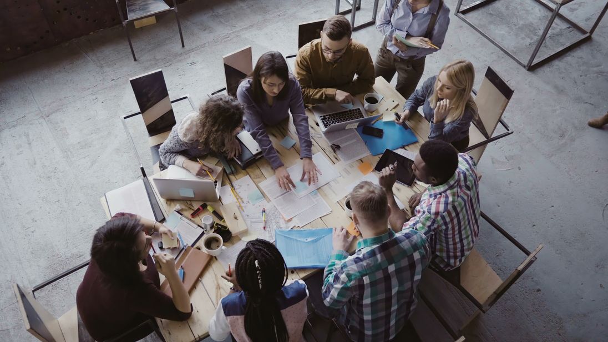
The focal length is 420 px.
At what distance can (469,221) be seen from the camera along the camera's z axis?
2.29 metres

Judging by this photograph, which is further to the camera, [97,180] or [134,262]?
[97,180]

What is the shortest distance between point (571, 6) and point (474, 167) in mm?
4264

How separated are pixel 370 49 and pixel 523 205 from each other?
7.50 ft

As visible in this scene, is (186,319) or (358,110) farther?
(358,110)

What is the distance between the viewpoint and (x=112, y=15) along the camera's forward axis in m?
4.72

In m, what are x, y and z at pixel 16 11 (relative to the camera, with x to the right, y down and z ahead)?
(-2.82, -1.56, 4.14)

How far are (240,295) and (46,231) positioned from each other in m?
2.22

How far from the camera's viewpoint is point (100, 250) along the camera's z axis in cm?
180

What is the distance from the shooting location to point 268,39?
15.6ft

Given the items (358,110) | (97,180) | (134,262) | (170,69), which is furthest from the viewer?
(170,69)

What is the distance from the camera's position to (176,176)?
2.48 metres

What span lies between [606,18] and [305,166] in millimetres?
4834

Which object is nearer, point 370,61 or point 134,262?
point 134,262

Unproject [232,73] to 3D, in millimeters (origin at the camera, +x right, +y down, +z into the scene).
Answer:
(-529, -726, 3125)

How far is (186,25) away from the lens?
4.88 metres

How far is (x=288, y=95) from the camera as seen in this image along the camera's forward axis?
2.73 meters

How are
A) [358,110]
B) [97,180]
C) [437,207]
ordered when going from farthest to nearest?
[97,180] → [358,110] → [437,207]

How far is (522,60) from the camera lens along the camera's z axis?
4664 millimetres

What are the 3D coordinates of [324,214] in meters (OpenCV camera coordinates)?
(0.12, 0.25, 2.44)

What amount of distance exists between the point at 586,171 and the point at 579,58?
5.44ft

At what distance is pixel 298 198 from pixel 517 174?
227cm

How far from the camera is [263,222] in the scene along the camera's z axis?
2387 mm
